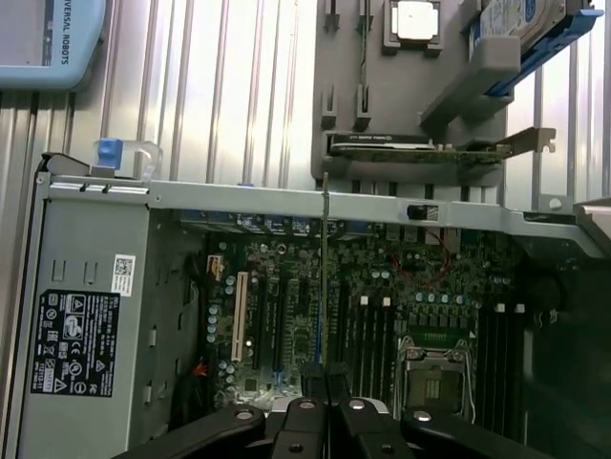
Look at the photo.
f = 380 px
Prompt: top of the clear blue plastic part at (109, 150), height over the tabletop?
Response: 15.9 cm

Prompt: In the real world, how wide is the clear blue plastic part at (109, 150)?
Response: 1.4 cm

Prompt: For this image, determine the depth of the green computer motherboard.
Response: 38.2 cm

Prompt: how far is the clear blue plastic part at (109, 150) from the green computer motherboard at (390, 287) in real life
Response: 27.8 cm

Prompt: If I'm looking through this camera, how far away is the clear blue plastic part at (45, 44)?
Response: 37.6 cm

